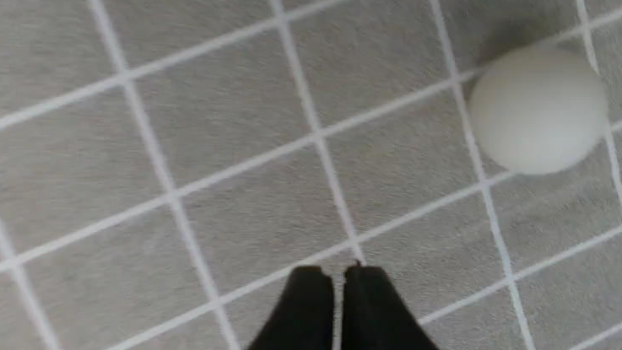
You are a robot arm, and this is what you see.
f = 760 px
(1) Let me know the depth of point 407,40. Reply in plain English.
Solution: Point 407,40 lies at roughly 23.7 centimetres from the camera.
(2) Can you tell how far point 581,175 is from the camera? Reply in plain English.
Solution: As far as I can tell, point 581,175 is 26.5 centimetres from the camera.
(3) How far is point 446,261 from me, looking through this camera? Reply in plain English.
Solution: In camera coordinates, point 446,261 has a depth of 26.0 centimetres.
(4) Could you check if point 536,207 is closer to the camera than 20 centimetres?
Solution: nope
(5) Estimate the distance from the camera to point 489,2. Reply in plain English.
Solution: The distance from the camera to point 489,2 comes out to 24.1 centimetres.
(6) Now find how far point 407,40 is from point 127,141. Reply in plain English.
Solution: Taking depth into account, point 127,141 and point 407,40 are 9.1 centimetres apart.
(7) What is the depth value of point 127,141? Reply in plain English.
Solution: Point 127,141 sits 22.4 centimetres from the camera.
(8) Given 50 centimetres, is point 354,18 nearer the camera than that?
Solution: yep
